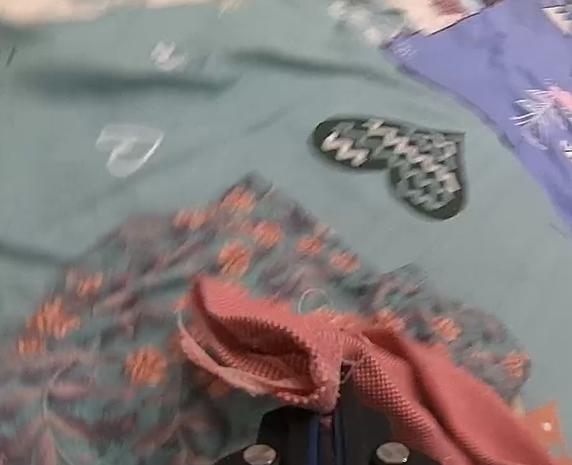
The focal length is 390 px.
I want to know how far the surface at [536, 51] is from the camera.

67.3 centimetres

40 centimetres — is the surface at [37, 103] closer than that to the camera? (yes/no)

Yes

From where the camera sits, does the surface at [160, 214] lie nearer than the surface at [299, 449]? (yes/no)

No

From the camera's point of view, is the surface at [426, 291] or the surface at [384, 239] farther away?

The surface at [384, 239]

